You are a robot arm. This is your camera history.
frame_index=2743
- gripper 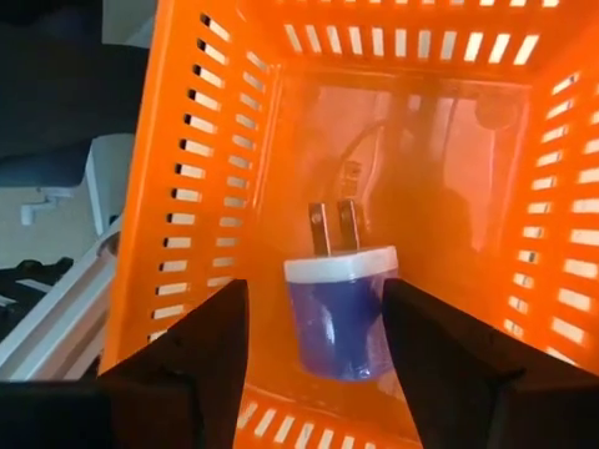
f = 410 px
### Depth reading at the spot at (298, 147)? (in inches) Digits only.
5.9

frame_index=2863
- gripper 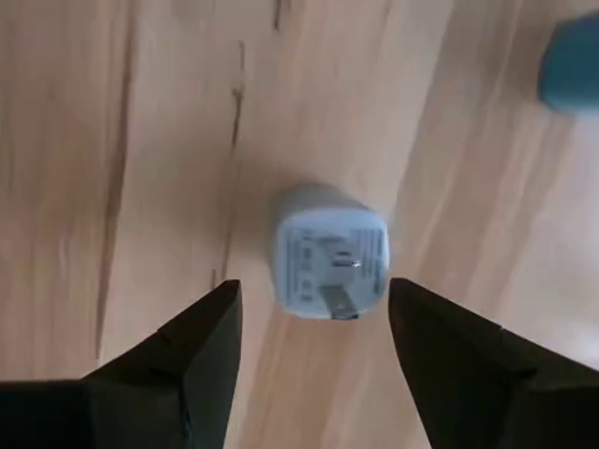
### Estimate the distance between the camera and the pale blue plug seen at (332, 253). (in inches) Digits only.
4.2

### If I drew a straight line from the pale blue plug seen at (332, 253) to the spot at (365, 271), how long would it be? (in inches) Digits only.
0.4

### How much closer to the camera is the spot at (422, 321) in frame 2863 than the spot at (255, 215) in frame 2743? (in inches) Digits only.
2.7

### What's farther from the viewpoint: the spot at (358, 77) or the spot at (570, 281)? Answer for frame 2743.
spot at (358, 77)

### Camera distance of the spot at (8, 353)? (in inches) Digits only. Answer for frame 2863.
5.4

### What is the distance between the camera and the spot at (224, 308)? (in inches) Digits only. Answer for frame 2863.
3.3

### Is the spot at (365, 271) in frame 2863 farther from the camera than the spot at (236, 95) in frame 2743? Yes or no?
no

